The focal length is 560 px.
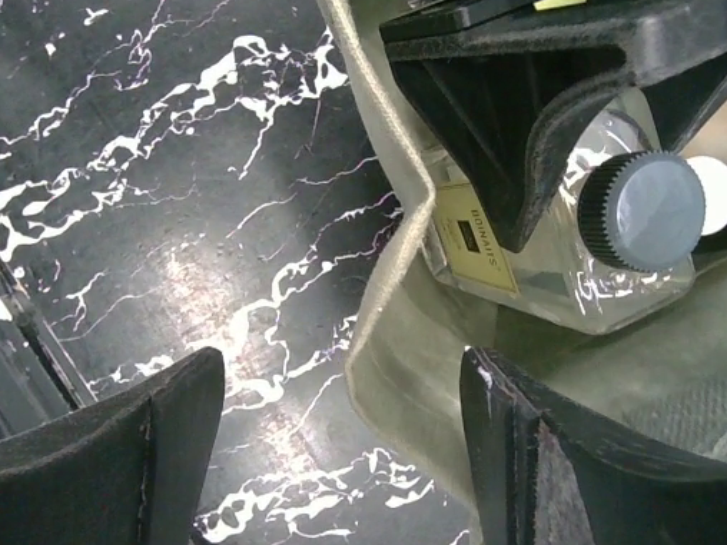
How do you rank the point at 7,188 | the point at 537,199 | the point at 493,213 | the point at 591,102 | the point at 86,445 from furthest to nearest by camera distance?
the point at 7,188 > the point at 493,213 > the point at 537,199 > the point at 591,102 > the point at 86,445

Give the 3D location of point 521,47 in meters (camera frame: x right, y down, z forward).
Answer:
(0.030, -0.043, 0.108)

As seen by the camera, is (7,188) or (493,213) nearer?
(493,213)

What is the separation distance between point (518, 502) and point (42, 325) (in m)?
0.361

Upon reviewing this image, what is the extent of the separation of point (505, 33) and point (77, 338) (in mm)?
345

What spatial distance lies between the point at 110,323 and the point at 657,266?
0.327 m

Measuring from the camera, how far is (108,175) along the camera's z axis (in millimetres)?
364

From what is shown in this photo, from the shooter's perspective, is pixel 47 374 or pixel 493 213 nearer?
pixel 493 213

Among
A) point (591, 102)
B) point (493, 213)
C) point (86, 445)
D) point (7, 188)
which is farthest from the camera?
point (7, 188)

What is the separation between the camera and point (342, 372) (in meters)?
0.380

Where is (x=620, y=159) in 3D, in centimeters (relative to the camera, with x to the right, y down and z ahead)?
(7.4, -3.3, 16.2)

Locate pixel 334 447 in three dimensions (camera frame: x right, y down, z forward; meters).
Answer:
(-0.020, 0.119, 0.380)

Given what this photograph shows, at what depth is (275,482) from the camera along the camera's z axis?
0.379 meters

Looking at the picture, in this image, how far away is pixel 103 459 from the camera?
0.080 m

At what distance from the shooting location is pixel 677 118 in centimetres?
17.2

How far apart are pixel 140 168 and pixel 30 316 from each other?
0.121 meters

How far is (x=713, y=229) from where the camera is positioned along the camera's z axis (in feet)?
0.701

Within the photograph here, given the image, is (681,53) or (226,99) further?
(226,99)

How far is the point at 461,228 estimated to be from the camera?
0.241 meters

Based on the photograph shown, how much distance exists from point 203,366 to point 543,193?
10.1cm

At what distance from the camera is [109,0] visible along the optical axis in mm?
359

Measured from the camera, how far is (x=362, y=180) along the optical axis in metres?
0.374

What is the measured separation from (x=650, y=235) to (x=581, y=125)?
52mm
